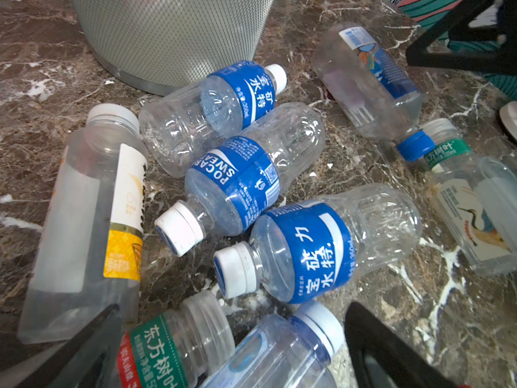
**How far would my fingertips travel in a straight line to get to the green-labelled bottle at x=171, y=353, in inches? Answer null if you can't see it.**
2.0

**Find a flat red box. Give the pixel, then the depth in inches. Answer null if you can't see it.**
null

